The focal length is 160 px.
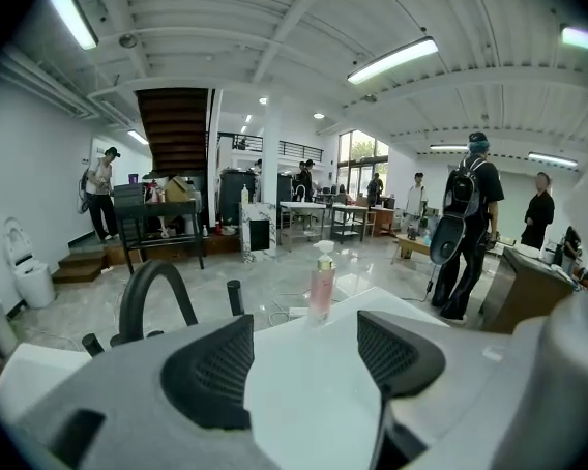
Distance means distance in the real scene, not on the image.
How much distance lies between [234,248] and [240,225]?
17.97 inches

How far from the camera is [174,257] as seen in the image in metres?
2.00

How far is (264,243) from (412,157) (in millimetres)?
5698

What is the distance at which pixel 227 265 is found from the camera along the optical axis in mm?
1977

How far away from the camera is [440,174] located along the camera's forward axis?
3.77 meters

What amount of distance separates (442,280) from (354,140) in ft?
20.05

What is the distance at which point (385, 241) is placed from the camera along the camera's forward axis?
3457mm

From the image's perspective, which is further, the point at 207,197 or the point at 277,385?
the point at 207,197

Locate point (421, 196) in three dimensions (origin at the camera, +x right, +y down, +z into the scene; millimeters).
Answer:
(2657, -838, 2660)

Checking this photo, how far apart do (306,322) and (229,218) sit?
2376 mm

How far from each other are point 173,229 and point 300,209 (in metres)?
2.04

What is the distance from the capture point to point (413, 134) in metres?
2.99

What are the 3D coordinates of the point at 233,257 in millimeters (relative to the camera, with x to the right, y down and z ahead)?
(-905, 328, 2247)

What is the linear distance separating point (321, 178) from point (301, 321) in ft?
20.64

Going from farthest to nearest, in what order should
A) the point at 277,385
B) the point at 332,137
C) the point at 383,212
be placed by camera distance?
the point at 332,137, the point at 383,212, the point at 277,385

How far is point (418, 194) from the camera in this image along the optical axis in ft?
8.88

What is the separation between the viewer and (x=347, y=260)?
235.4 cm

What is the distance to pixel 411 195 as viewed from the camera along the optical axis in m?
2.86

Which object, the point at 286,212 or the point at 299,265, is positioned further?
the point at 286,212

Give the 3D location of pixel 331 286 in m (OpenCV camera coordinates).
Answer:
(0.102, 0.140, 0.405)

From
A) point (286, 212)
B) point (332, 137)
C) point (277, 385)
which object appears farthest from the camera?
point (332, 137)

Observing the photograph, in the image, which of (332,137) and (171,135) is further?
(332,137)

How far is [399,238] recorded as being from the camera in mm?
2089
